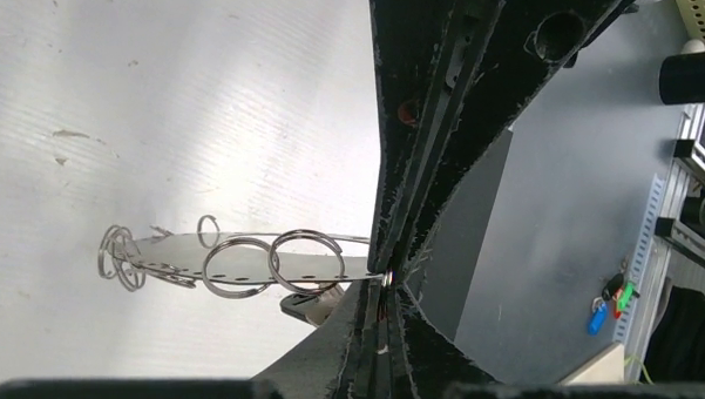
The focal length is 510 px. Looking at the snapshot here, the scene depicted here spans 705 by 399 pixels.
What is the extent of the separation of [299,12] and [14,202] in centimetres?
22.0

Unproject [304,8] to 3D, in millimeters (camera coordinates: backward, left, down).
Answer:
(-381, 34, -138)

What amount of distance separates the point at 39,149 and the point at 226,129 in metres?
0.109

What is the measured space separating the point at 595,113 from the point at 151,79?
20.17 inches

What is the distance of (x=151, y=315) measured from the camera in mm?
336

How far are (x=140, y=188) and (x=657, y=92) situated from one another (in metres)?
0.692

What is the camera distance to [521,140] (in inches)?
21.10

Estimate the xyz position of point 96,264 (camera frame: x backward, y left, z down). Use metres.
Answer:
(-0.317, 0.154, 0.040)

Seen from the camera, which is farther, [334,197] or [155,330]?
[334,197]

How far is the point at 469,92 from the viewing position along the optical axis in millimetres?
103

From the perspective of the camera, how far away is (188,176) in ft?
1.127

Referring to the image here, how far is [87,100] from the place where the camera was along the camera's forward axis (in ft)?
1.011

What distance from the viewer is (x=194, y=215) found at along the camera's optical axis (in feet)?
1.139

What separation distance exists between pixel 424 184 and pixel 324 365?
5.2cm

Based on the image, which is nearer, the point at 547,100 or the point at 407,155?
the point at 407,155

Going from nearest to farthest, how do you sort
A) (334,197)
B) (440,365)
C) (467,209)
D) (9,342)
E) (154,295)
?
1. (440,365)
2. (9,342)
3. (154,295)
4. (334,197)
5. (467,209)

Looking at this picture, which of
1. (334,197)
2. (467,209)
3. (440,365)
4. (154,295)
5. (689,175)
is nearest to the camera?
(440,365)

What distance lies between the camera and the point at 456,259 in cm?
49.2

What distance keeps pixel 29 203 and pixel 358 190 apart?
0.223 m

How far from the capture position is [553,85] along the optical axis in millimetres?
559

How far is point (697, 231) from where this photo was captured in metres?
0.788

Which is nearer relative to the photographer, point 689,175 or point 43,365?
point 43,365

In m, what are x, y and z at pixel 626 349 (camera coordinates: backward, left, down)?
(-0.720, -0.410, 0.223)
